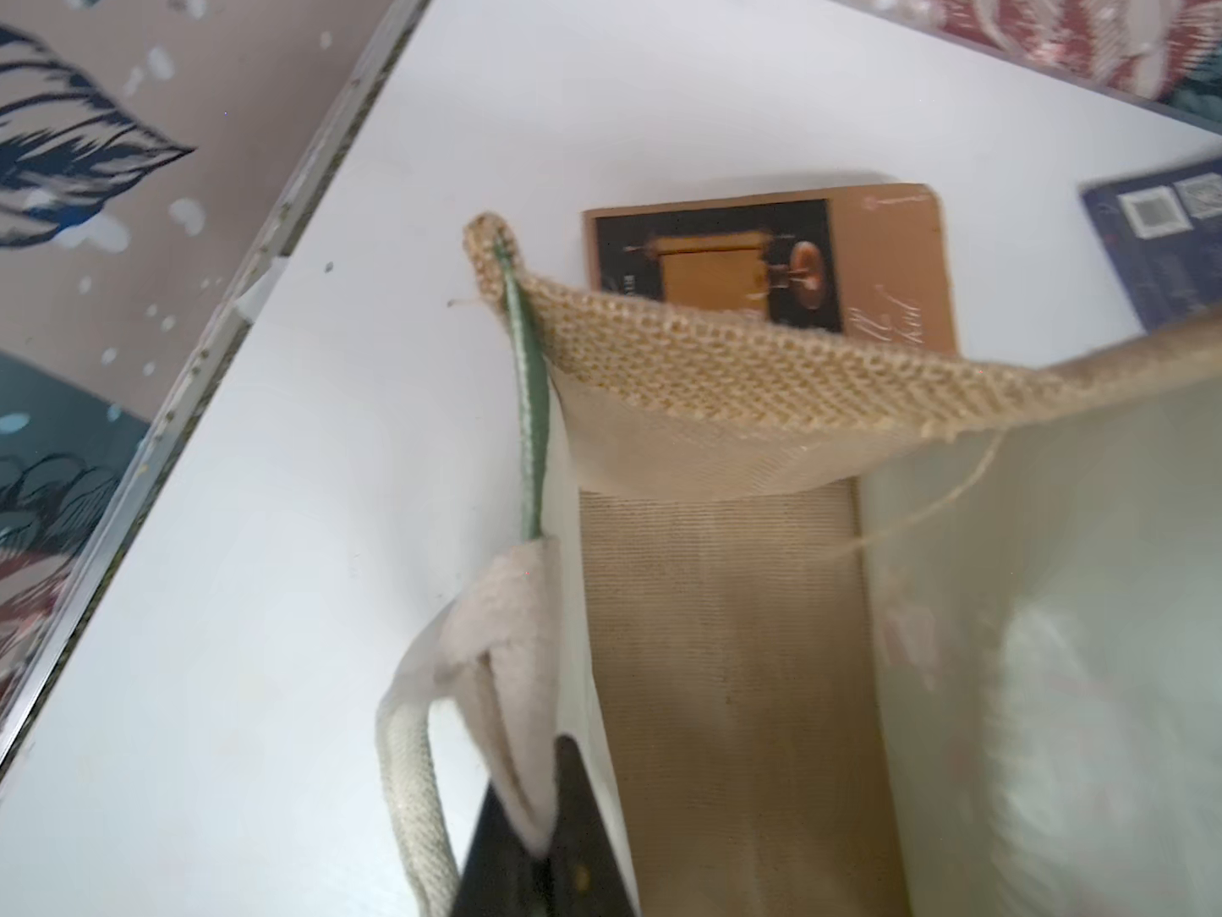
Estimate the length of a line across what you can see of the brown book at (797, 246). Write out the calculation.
Actual size ≈ 21.1 cm
Edge pixels: (587, 212), (945, 271)
Apparent size = √((945 − 587)² + (271 − 212)²) = 363 px
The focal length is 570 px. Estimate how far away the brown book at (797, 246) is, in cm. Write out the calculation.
Distance = focal length × actual size ÷ apparent size = 570 × 21.1 ÷ 363 = 33.1 cm
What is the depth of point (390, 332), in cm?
34.3
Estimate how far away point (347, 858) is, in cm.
27.5
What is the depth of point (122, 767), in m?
0.283
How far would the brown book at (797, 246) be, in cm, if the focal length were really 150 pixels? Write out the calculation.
Distance = focal length × actual size ÷ apparent size = 150 × 21.1 ÷ 363 = 8.7 cm
